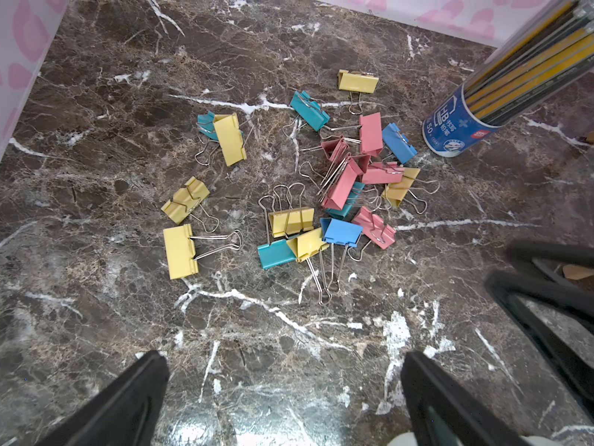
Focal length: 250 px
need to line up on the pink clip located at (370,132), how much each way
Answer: 113 millimetres to the right, 39 millimetres up
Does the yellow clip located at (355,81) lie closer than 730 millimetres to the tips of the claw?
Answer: yes
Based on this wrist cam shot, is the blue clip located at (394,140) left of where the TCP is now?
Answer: no
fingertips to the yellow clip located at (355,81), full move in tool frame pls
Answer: 98 millimetres to the right, 95 millimetres up, 323 millimetres forward
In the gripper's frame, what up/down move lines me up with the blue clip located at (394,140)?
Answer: 30 millimetres up
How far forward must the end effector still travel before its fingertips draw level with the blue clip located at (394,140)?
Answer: 278 millimetres
